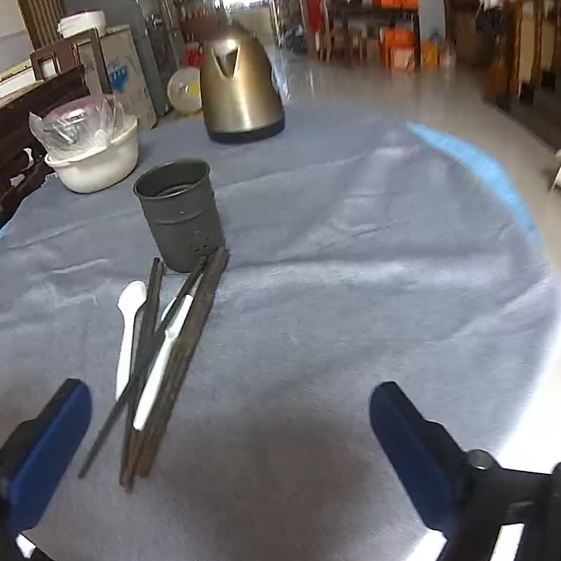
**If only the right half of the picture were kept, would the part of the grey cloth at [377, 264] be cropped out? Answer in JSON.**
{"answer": "no"}

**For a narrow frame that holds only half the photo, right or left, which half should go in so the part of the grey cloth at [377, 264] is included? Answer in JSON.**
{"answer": "right"}

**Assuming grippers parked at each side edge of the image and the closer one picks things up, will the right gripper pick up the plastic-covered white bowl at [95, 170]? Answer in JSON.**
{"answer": "no"}

